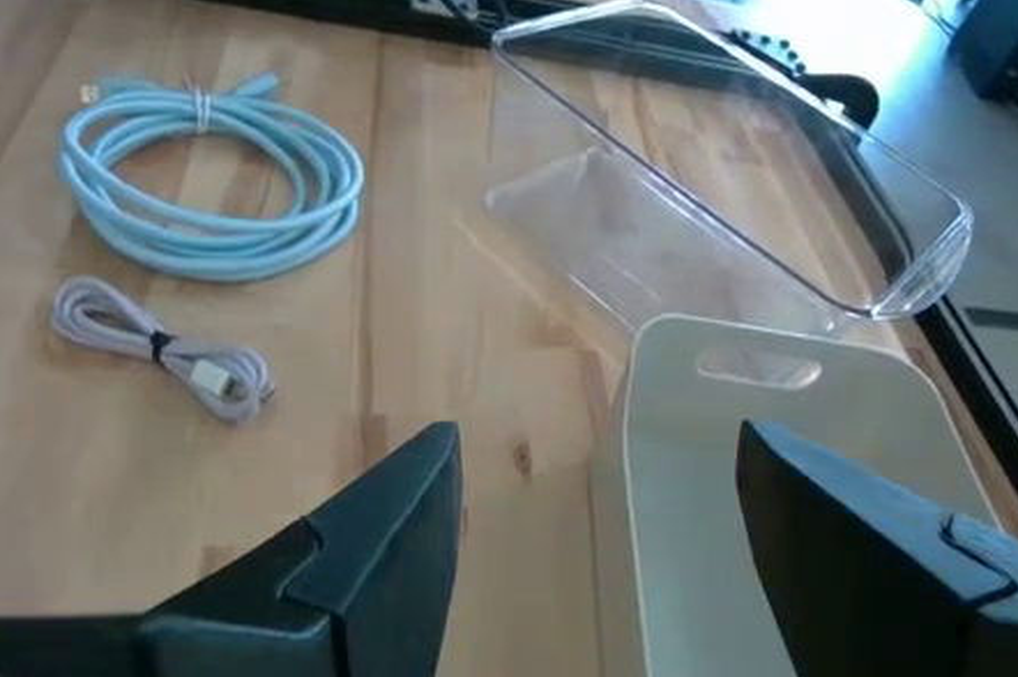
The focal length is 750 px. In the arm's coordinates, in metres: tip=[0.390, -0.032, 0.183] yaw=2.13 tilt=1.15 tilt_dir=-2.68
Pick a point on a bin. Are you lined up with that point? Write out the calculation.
Bin: pixel (701, 523)
Spot straight below the gripper: below the picture
Error right in the picture ~ 0.101 m
Error up in the picture ~ 0.112 m
Picture right, in the arm's axes = (cos(yaw), sin(yaw)) = (cos(2.13), sin(2.13)) = (-0.531, 0.848)
Picture up, in the arm's axes = (-sin(yaw), cos(yaw)) = (-0.848, -0.531)
Move = error right * picture right + error up * picture up = 0.101 * (-0.531, 0.848) + 0.112 * (-0.848, -0.531) = (-0.149, 0.026) m
Goal = tip + move = (0.390, -0.032) + (-0.149, 0.026) = (0.241, -0.006) m
Distance to move = sqrt((-0.149)**2 + 0.026**2) = 0.151 m
Lined up (within 0.02 m)? 0.151 >= 0.02, so no
